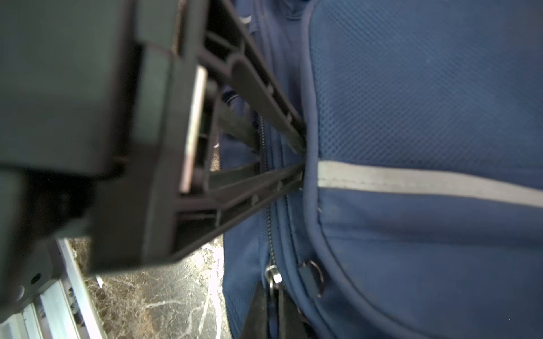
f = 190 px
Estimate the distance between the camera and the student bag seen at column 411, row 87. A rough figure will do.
around 84 mm
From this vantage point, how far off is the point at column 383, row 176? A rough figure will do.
around 76 mm
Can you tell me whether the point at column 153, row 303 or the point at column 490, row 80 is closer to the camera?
the point at column 490, row 80
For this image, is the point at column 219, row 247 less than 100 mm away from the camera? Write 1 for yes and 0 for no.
0
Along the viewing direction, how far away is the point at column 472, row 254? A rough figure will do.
around 75 mm
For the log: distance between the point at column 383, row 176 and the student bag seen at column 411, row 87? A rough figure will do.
around 41 mm
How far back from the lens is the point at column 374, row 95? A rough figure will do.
around 82 mm
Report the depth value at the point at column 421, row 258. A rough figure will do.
around 74 mm
